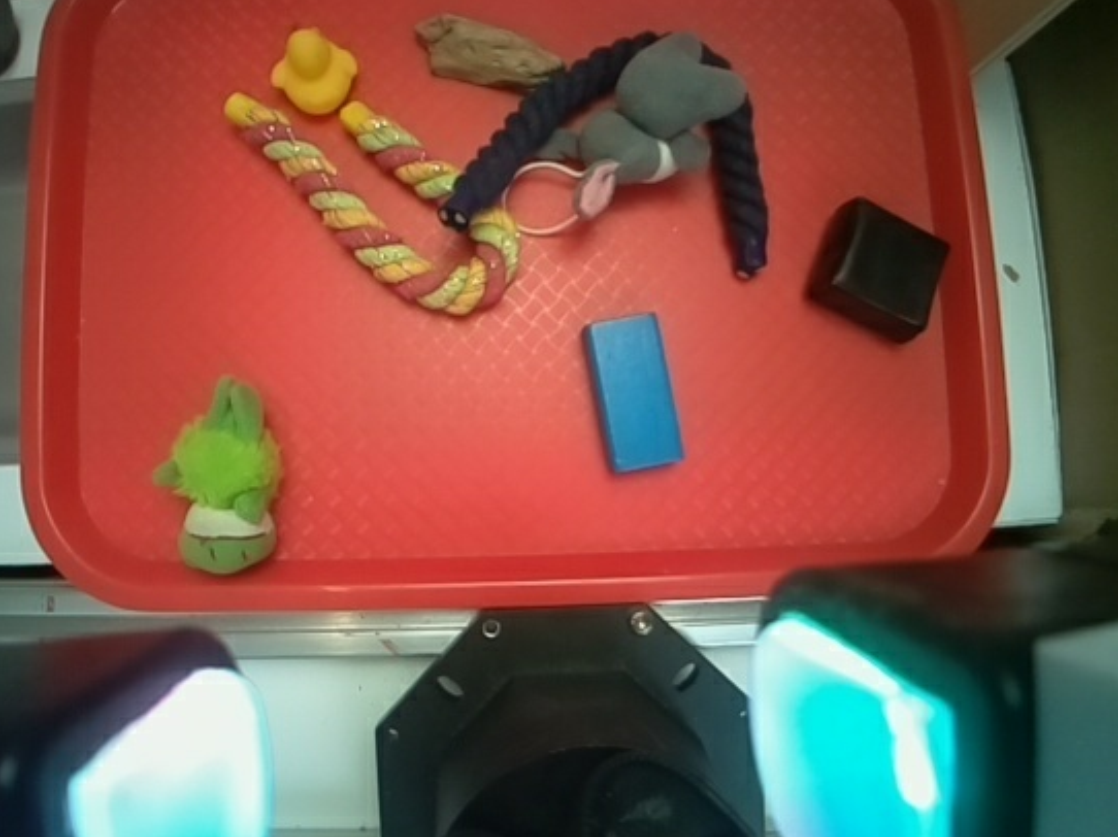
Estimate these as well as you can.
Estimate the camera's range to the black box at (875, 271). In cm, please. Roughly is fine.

28 centimetres

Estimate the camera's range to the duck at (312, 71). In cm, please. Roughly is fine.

28 centimetres

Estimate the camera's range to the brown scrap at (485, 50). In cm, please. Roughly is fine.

28 centimetres

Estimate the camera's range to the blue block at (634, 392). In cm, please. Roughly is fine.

28 centimetres

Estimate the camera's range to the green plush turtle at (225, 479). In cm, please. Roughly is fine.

26 centimetres

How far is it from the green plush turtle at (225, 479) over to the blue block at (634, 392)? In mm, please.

167 millimetres

